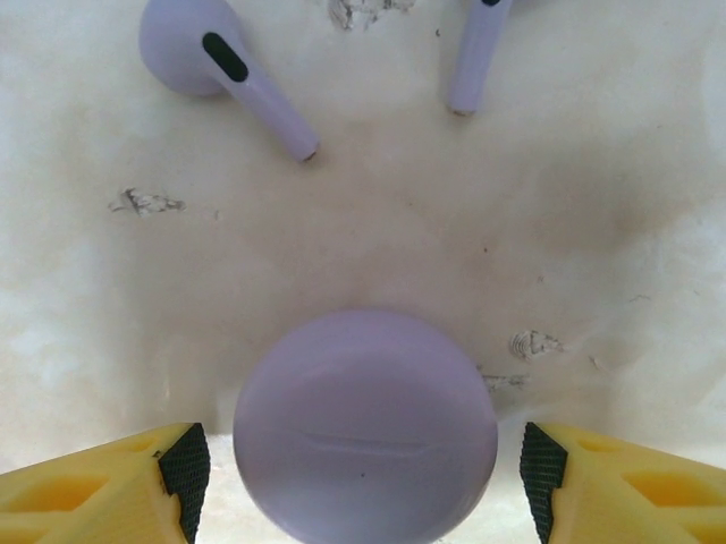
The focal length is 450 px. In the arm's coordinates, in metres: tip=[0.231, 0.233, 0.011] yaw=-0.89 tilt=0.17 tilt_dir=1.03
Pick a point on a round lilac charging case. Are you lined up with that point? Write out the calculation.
Round lilac charging case: at (366, 424)
Going straight down, the gripper lands at: (366, 445)
Offset right in the picture: about 0.001 m
Offset up in the picture: about 0.014 m
Picture right, in the arm's axes = (cos(yaw), sin(yaw)) = (cos(-0.89), sin(-0.89)) = (0.629, -0.777)
Picture up, in the arm's axes = (-sin(yaw), cos(yaw)) = (0.777, 0.629)
Move = offset right * picture right + offset up * picture up = 0.001 * (0.629, -0.777) + 0.014 * (0.777, 0.629) = (0.012, 0.008) m
New position = tip + move = (0.231, 0.233) + (0.012, 0.008) = (0.243, 0.241) m
Distance to move = sqrt(0.012^2 + 0.008^2) = 0.014 m
Lined up (within 0.02 m)? 0.014 < 0.02, so yes
